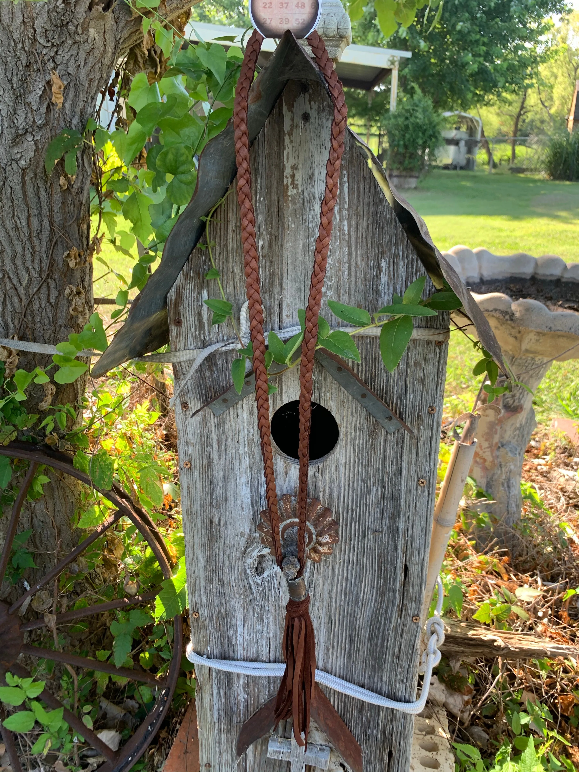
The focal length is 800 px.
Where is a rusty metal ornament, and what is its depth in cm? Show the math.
Position in the image: (313, 527)
Edges: (261, 517), (339, 536)
Size in the image = sqrt((339 - 261)^2 + (536 - 517)^2) = 80 px
Actual size: about 6.4 cm
Distance = focal length * actual size / size in the image = 800 * 6.4 / 80 = 64.0 cm
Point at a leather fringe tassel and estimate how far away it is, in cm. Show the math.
Position in the image: (297, 669)
Edges: (297, 743), (300, 601)
Size in the image = sqrt((300 - 297)^2 + (743 - 601)^2) = 142 px
Actual size: about 10.9 cm
Distance = focal length * actual size / size in the image = 800 * 10.9 / 142 = 61.4 cm
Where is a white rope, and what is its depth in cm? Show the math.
Position in the image: (340, 683)
Edges: (189, 660), (439, 660)
Size in the image = 439 - 189 = 250 px
Actual size: about 21.4 cm
Distance = focal length * actual size / size in the image = 800 * 21.4 / 250 = 68.5 cm
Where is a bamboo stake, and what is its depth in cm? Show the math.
Position in the image: (448, 504)
Edges: (422, 620), (472, 413)
Size in the image = sqrt((472 - 422)^2 + (620 - 413)^2) = 213 px
Actual size: about 19.9 cm
Distance = focal length * actual size / size in the image = 800 * 19.9 / 213 = 74.7 cm
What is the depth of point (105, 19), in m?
0.686
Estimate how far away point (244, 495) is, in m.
0.639
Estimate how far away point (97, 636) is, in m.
0.919
